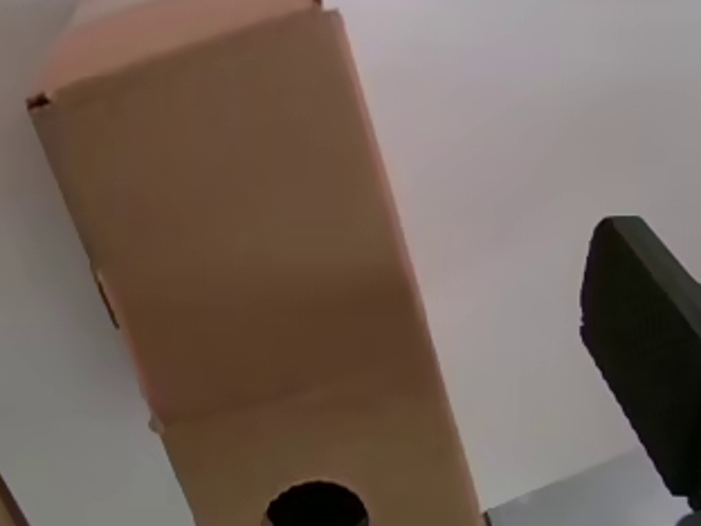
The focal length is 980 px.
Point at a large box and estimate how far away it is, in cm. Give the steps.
Location: (201, 118)
Edge pixels: (132, 357), (411, 279)
Apparent size = √((411 - 132)² + (357 - 279)²) = 290 px
Physical size ≈ 5.0 cm
Depth = focal length · physical size / apparent size = 980 · 5.0 / 290 = 16.9 cm
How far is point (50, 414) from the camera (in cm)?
46.4
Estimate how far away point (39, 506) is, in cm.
48.4
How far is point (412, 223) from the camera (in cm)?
44.3
